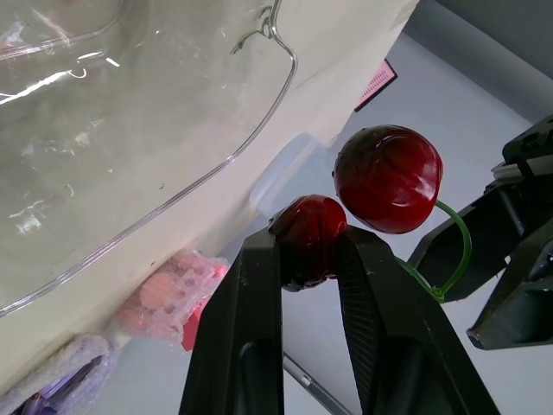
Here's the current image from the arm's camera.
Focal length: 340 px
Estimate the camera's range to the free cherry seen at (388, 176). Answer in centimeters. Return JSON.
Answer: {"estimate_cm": 8.6}
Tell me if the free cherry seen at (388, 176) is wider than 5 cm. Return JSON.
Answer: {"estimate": false}
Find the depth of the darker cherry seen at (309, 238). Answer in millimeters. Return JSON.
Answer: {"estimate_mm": 89}
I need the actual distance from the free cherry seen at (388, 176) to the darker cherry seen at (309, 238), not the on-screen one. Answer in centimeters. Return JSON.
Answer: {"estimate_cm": 2.6}
